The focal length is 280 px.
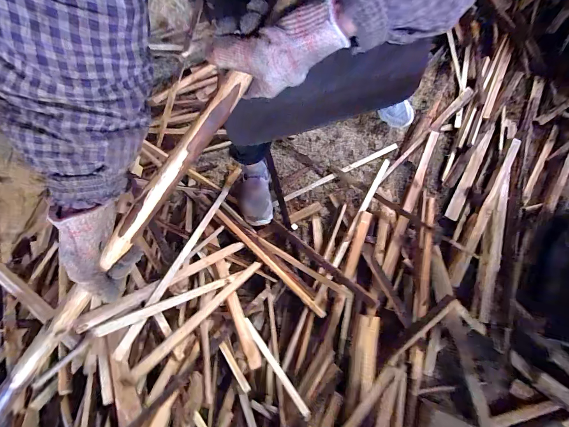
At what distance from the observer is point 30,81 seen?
22.1 cm

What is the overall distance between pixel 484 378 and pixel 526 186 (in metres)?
0.60

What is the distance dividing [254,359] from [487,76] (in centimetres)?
118.2

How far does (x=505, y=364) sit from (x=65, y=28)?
43.82 inches

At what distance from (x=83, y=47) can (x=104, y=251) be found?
0.23 meters

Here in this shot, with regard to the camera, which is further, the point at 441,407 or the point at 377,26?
the point at 441,407

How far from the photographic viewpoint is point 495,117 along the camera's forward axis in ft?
3.08

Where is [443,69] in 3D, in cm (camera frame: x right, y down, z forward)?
(57.1, -52.0, 101.4)

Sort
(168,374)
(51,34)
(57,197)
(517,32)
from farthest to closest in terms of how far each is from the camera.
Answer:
(517,32)
(168,374)
(57,197)
(51,34)

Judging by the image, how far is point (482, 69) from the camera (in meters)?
1.00

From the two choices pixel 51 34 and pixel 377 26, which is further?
pixel 377 26

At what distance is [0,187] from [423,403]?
1457mm

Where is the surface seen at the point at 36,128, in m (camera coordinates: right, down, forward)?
(-0.222, -0.076, 0.252)

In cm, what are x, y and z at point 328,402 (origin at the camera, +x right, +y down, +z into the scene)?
(11.1, 48.3, 72.0)

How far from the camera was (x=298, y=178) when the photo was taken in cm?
93.2

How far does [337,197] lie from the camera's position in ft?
2.97

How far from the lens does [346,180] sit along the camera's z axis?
3.013 ft

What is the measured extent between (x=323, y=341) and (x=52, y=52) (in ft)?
2.59

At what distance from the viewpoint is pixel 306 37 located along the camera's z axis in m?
0.25

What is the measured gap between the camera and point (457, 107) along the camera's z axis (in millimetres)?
967

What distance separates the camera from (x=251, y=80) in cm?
29.6

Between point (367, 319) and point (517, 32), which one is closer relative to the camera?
point (367, 319)

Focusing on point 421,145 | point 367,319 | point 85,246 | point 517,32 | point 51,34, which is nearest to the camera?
point 51,34
